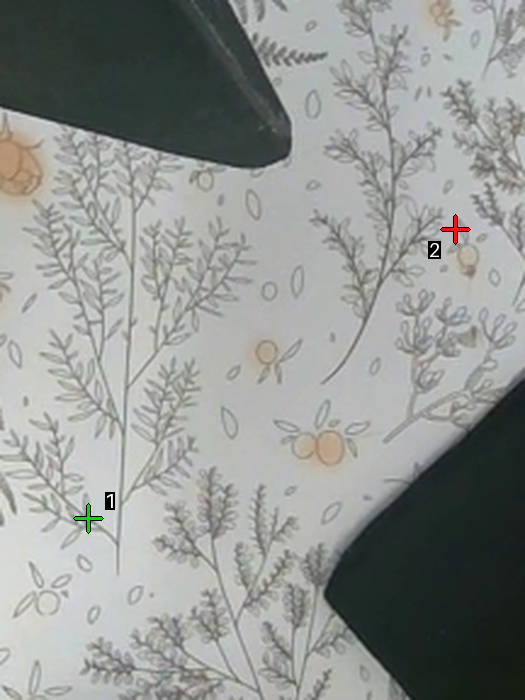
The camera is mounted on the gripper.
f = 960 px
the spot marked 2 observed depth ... 37 centimeters
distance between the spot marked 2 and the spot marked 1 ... 18 centimeters
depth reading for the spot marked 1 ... 34 centimeters
